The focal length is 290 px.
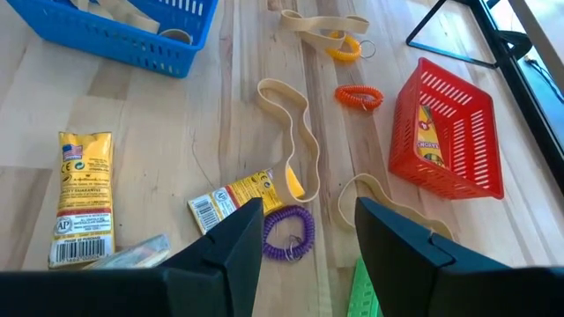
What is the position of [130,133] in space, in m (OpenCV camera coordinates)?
(-0.136, -0.021, 0.245)

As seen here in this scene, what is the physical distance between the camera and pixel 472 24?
0.58 metres

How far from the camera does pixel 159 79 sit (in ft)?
0.91

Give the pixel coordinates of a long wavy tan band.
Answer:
(295,132)

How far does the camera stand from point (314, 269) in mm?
250

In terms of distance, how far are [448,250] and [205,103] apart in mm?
259

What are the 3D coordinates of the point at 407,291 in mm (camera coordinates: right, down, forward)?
(29, 33, 70)

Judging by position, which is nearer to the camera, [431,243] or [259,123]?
[431,243]

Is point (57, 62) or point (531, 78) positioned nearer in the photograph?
point (57, 62)

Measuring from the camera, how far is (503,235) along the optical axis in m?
0.35

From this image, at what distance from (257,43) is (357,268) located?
27.1 centimetres

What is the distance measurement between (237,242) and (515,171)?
48.5 centimetres

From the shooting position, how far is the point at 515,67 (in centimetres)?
51.6

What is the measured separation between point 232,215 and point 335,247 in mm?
199

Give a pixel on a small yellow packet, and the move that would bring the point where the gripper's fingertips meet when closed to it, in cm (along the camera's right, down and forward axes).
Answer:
[231, 198], offset (-5.8, 1.5, 12.7)

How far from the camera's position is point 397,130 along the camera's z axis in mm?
343

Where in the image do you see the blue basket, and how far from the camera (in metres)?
[115,32], 0.226 metres

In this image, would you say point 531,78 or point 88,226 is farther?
point 531,78

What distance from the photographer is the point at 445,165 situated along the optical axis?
35.9cm

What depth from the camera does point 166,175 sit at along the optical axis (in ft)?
0.79
